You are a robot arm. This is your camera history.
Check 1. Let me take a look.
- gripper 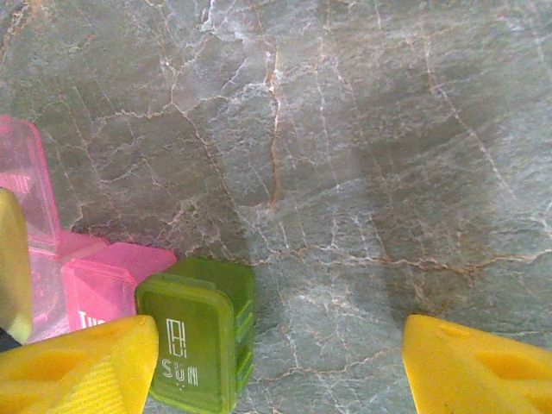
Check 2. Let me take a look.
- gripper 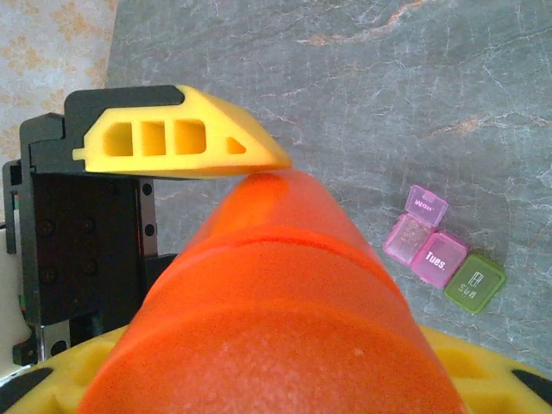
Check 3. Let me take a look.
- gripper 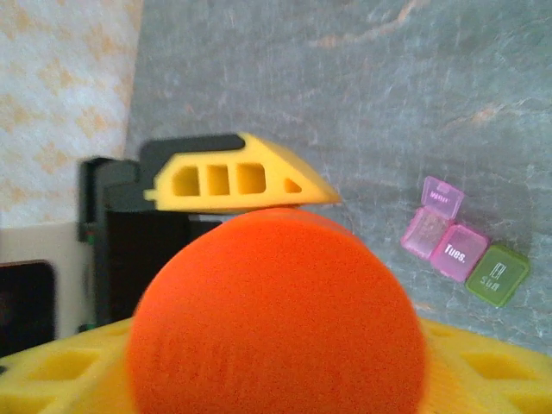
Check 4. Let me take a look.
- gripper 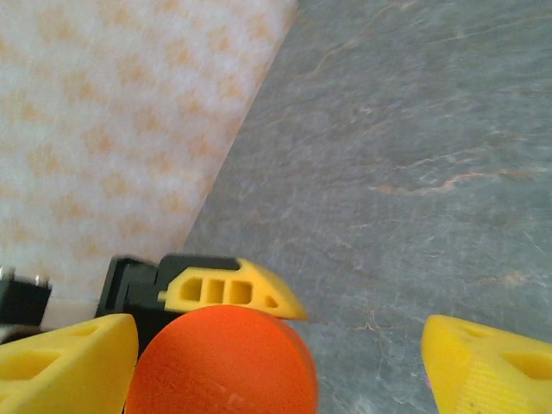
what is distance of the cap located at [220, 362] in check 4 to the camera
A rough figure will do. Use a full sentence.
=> The depth of the cap located at [220, 362] in check 4 is 88 mm.
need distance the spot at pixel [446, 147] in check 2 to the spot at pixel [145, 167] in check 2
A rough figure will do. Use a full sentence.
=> The vector from the spot at pixel [446, 147] in check 2 to the spot at pixel [145, 167] in check 2 has a length of 249 mm.
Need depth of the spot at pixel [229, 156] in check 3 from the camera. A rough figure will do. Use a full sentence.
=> The spot at pixel [229, 156] in check 3 has a depth from the camera of 115 mm.
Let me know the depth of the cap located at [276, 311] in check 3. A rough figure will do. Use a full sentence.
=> The camera depth at the cap located at [276, 311] in check 3 is 61 mm.
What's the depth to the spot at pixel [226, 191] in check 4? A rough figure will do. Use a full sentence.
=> The depth of the spot at pixel [226, 191] in check 4 is 665 mm.
